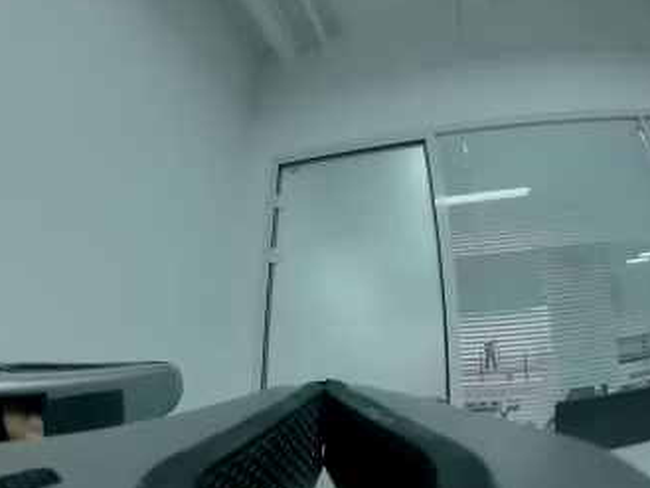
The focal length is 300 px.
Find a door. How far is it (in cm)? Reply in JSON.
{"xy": [354, 287], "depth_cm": 140.4}
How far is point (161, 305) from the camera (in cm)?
118.3
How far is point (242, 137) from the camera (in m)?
1.929
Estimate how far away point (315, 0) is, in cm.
192.5
